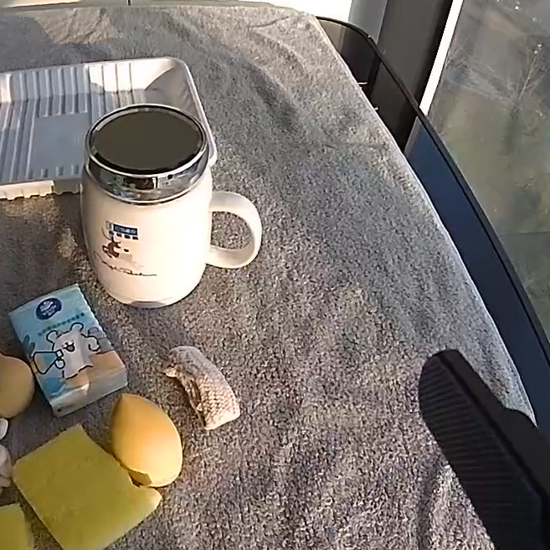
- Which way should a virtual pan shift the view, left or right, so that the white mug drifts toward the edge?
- right
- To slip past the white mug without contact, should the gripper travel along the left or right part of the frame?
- right
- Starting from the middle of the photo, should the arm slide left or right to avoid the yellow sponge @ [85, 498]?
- right
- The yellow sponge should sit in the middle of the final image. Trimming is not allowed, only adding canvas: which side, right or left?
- left
